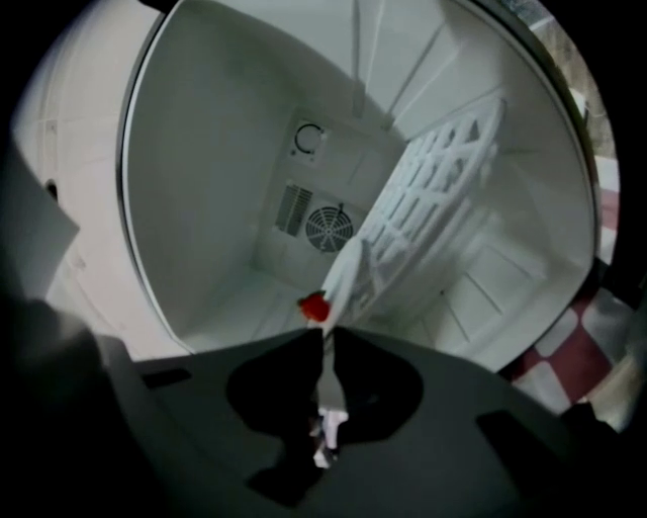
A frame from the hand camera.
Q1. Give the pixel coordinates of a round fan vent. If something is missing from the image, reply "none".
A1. (x=329, y=228)

